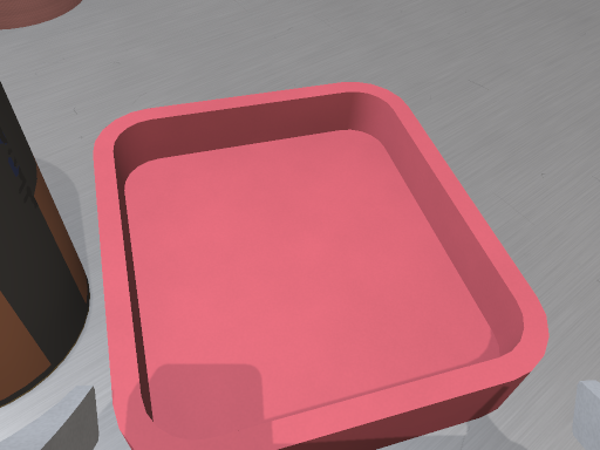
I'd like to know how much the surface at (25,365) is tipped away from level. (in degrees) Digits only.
90
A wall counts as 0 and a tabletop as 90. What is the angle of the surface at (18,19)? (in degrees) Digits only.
0
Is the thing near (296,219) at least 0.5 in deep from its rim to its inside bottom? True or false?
True
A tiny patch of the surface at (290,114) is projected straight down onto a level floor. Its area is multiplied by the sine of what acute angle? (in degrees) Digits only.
0
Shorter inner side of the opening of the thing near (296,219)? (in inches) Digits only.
4.6
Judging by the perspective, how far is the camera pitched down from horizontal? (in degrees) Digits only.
50
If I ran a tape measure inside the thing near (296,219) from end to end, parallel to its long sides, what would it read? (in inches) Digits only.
5.2
